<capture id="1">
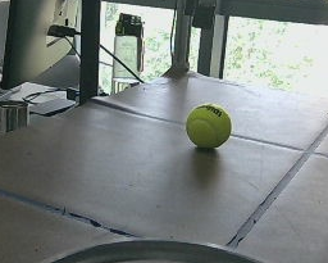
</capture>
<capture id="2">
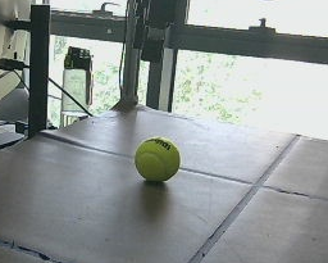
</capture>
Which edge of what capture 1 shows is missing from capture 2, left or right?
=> left
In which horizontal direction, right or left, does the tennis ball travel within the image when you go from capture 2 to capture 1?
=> right
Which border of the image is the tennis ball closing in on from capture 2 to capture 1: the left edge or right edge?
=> right edge
